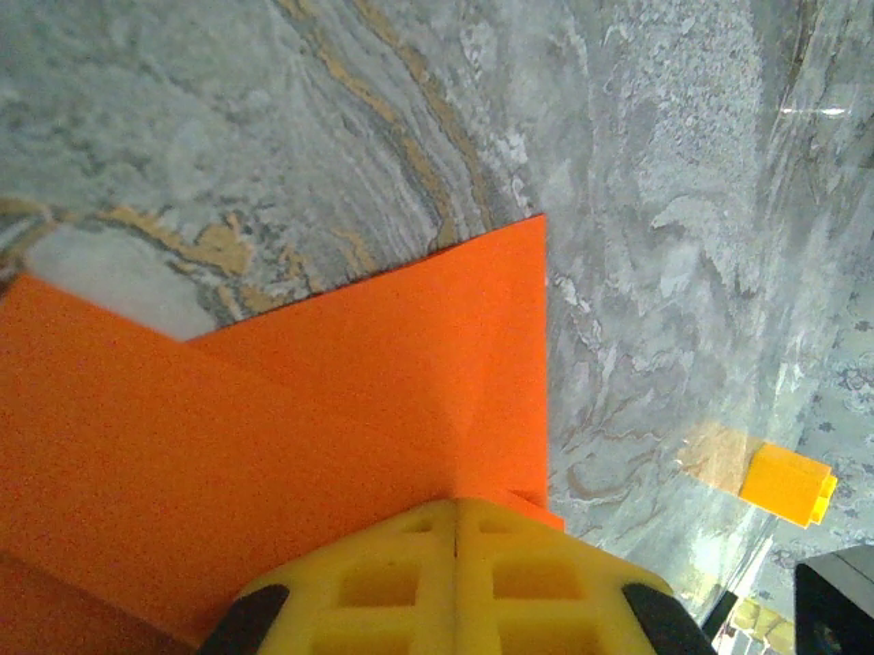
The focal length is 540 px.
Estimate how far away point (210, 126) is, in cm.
4.7
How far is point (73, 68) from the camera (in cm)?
3.9
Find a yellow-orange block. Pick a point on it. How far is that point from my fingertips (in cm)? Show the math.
Where the fingertips would meet: pixel (451, 529), depth ≈ 9.3 cm
Yellow-orange block: pixel (790, 485), depth ≈ 32.0 cm
Forward = object depth - fingertip depth = 32.0 - 9.3 = 22.7 cm
Right of the fingertips ≈ 20.8 cm
Down from the fingertips ≈ 6.0 cm
Straight-line distance = sqrt(forward^2 + right^2 + down^2) = sqrt(22.7^2 + 20.8^2 + 6.0^2) = 31.4 cm
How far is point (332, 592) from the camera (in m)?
0.063
